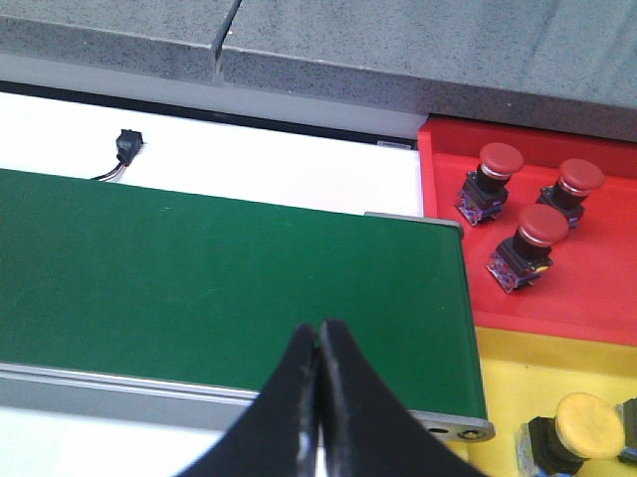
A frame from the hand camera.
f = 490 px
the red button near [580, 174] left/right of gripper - Right.
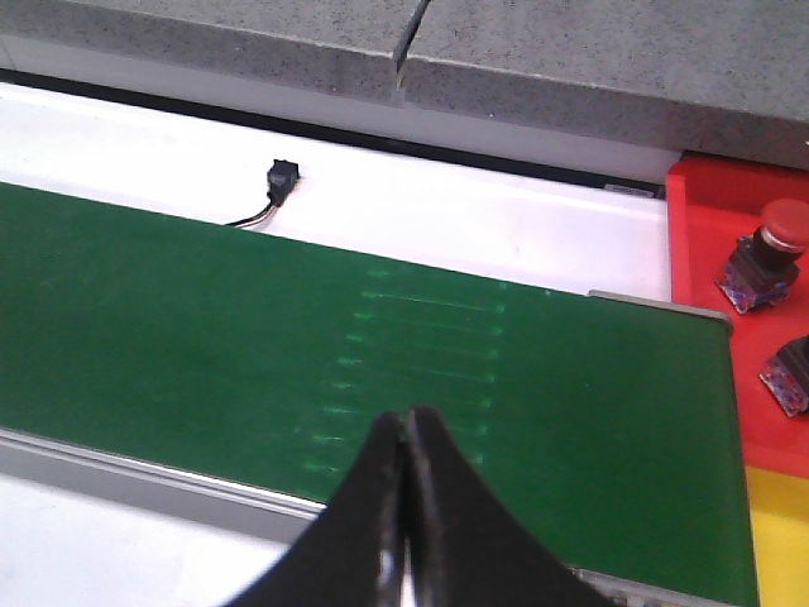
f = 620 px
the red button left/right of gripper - Right.
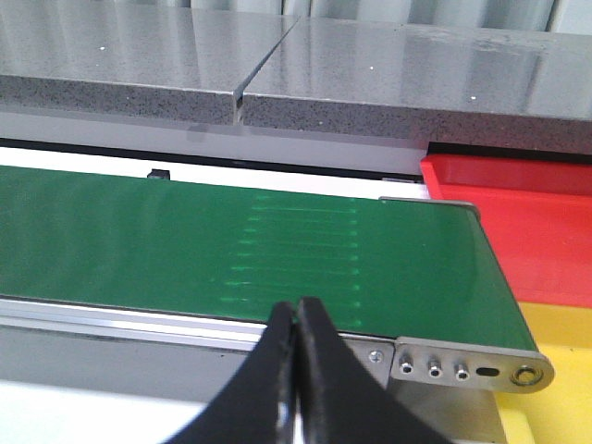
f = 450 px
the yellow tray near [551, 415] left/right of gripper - Right.
